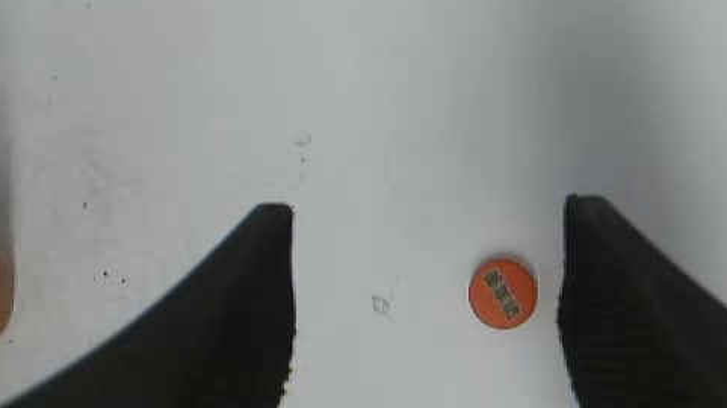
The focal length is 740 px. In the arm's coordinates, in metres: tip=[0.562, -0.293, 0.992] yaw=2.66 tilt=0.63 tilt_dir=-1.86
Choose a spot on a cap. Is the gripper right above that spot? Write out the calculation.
Cap: at (502, 290)
Going straight down, the gripper lands at: (488, 247)
Offset right in the picture ≈ 0.006 m
Offset up in the picture ≈ -0.017 m
Picture right, in the arm's axes = (cos(yaw), sin(yaw)) = (cos(2.66), sin(2.66)) = (-0.886, 0.463)
Picture up, in the arm's axes = (-sin(yaw), cos(yaw)) = (-0.463, -0.886)
Move = offset right × picture right + offset up × picture up = 0.006 × (-0.886, 0.463) + (-0.017) × (-0.463, -0.886) = (0.003, 0.018) m
Goal = tip + move = (0.562, -0.293) + (0.003, 0.018) = (0.565, -0.275) m
Length of the move = √(0.003² + 0.018²) = 0.018 m
Lined up (within 0.02 m)? 0.018 < 0.02, so yes
